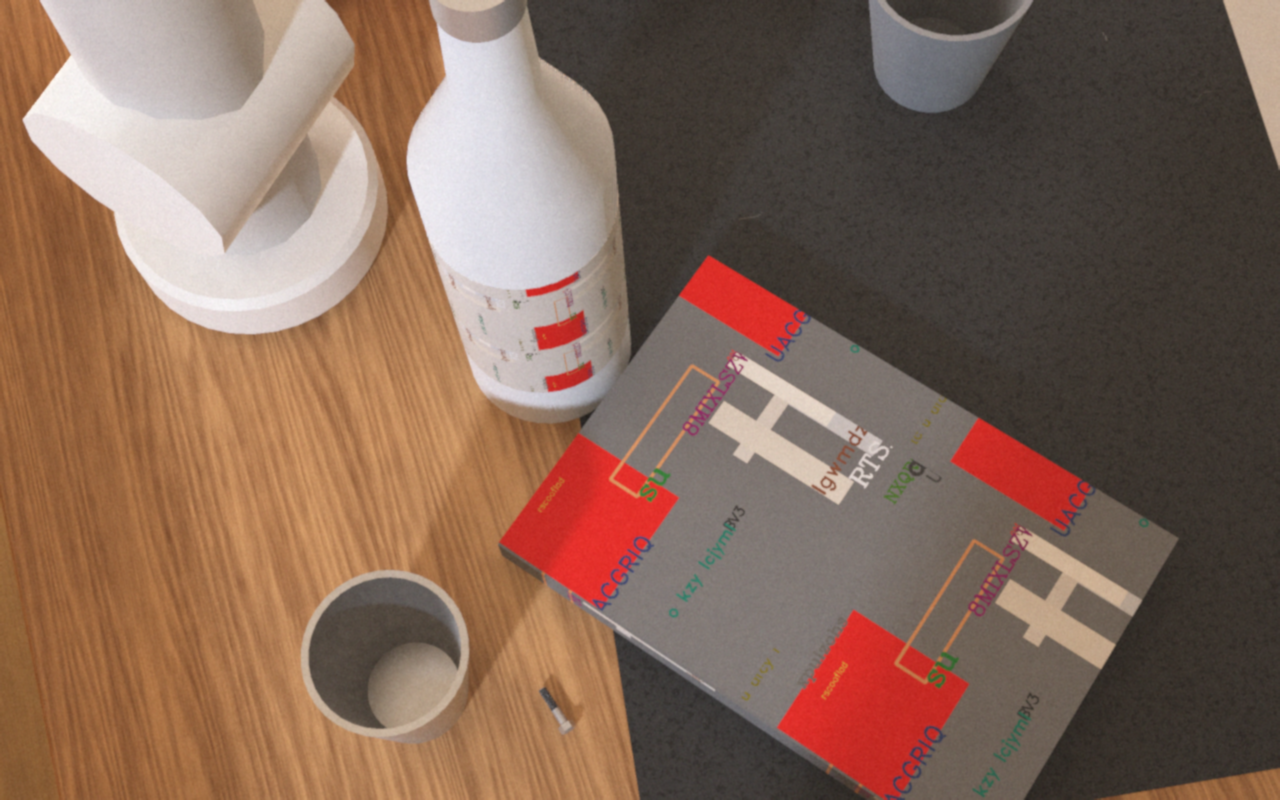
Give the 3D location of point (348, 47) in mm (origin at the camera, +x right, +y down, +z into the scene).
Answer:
(-123, -149, 713)

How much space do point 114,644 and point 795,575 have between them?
0.991ft

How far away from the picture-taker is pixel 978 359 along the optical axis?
78.5 cm

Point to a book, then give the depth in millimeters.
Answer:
[838, 550], 735 millimeters

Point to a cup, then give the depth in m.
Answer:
(388,657), 0.740 m

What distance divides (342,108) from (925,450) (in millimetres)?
317

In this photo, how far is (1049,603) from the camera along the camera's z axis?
724mm

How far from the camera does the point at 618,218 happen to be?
65.8 centimetres

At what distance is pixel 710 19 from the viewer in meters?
0.85

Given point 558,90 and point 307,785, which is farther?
point 307,785

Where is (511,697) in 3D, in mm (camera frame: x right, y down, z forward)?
(-56, 129, 737)

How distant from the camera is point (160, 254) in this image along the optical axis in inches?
30.60

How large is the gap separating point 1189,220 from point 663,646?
12.88 inches

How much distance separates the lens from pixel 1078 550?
0.73 metres

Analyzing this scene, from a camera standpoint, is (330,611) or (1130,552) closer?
(330,611)

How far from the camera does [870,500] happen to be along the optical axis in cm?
74.3

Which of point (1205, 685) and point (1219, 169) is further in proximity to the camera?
point (1219, 169)

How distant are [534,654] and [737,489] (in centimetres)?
11.5

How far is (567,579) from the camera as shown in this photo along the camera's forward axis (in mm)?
734
